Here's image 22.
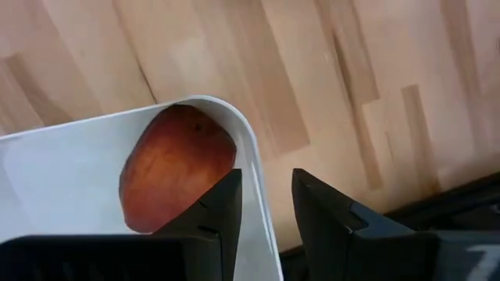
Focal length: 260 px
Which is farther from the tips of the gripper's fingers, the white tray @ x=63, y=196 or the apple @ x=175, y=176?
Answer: the white tray
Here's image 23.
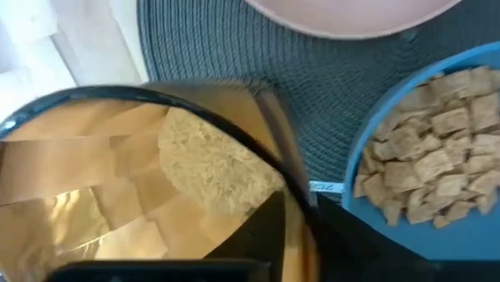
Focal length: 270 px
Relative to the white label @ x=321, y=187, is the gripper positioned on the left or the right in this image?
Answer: left
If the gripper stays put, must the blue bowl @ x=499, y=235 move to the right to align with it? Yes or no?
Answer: no
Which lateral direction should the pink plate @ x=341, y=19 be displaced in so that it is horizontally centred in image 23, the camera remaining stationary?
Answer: left
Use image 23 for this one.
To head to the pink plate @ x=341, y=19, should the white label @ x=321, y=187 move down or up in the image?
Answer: up
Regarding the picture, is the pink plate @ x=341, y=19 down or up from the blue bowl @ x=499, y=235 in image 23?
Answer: up
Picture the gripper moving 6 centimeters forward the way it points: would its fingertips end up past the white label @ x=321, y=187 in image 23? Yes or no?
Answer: no
